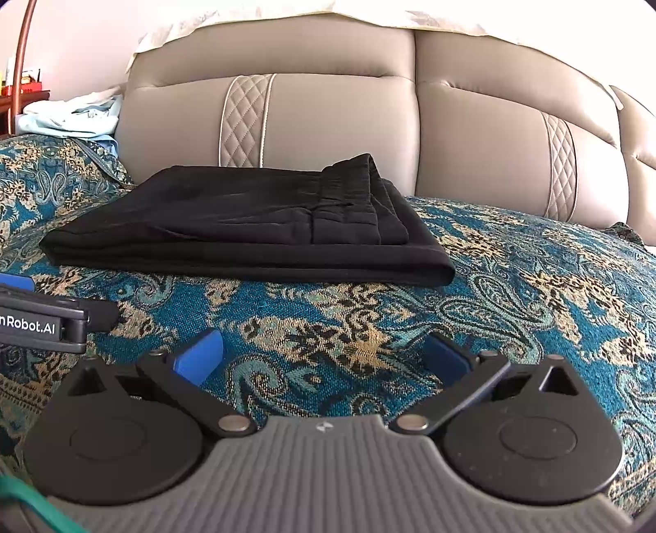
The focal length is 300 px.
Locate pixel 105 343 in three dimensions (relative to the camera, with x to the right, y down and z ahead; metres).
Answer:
(-0.126, 0.048, 0.140)

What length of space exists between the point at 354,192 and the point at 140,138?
540 millimetres

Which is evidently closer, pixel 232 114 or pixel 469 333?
pixel 469 333

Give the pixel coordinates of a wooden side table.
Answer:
(26, 99)

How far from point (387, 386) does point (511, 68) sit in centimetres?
71.7

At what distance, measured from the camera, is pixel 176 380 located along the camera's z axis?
0.071 metres

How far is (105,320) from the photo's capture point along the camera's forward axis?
0.460 ft

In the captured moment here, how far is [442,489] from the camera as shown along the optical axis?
0.037 meters

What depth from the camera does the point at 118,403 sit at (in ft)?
0.178

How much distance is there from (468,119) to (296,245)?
510 millimetres

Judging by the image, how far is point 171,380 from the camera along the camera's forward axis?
0.070m

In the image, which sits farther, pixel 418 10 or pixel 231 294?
pixel 418 10

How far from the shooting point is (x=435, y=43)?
514 millimetres

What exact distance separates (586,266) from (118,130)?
87.0cm

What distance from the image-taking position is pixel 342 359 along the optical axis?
14.6 cm

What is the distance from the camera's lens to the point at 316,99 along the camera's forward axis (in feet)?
1.674

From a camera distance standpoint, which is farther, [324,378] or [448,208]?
[448,208]

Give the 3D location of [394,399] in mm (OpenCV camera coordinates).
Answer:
(32, 63, 127)
